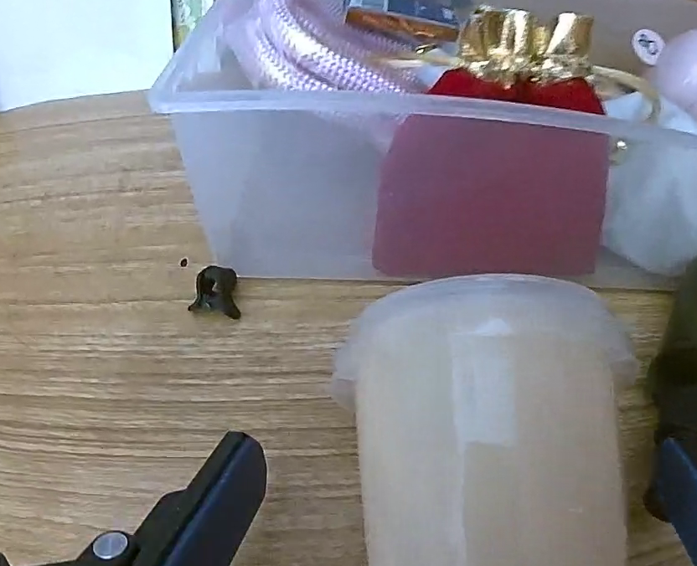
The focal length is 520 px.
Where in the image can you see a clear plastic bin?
(295, 192)

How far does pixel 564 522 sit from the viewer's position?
0.073 metres

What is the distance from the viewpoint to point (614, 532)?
74mm

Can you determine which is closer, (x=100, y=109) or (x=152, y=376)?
(x=152, y=376)

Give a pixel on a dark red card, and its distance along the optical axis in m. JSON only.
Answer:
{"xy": [492, 200], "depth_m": 0.139}

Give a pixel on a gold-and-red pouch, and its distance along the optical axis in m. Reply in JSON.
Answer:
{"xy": [521, 58], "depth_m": 0.135}

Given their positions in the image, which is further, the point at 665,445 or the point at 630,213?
the point at 630,213

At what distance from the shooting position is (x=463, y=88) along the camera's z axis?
0.139 meters

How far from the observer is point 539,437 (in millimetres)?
79

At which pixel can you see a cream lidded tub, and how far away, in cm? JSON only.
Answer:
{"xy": [492, 468], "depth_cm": 7.8}

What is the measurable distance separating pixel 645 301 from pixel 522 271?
0.176 feet

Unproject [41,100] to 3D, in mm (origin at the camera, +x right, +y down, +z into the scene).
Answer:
(-185, -103, 249)

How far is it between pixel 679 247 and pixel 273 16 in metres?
0.157

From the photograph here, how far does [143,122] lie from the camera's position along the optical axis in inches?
9.13

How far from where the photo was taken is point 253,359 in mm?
155

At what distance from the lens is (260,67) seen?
0.152 m

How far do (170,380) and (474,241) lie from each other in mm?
103

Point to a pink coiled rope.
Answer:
[312,49]

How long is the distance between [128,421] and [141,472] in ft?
0.055

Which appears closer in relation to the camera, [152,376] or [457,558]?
[457,558]

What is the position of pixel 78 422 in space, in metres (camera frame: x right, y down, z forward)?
(-0.086, 0.041, 0.140)

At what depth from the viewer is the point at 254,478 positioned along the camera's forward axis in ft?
0.356
